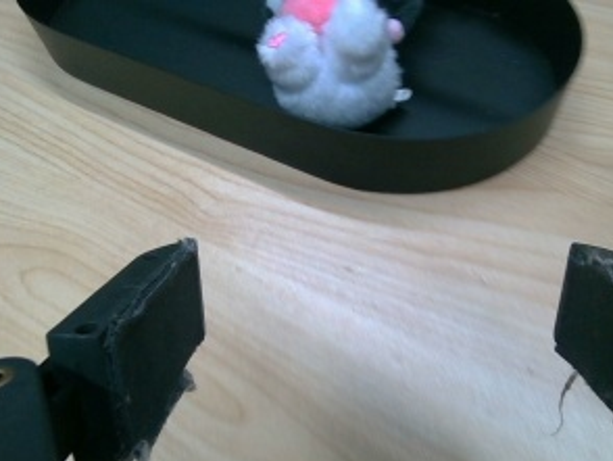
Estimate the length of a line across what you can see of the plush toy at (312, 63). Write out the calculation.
Actual size ≈ 5.4 cm
Edge pixels: (263, 63), (397, 63)
Apparent size = 397 − 263 = 134 px
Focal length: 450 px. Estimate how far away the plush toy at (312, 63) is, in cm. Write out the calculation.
Distance from the camera = focal length × actual size / apparent size = 450 × 5.4 / 134 = 18.1 cm
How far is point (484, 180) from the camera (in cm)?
18.6
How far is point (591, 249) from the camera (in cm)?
8.9
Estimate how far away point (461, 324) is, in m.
0.15
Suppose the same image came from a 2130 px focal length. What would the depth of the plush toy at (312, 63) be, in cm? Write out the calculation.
Distance from the camera = focal length × actual size / apparent size = 2130 × 5.4 / 134 = 85.8 cm
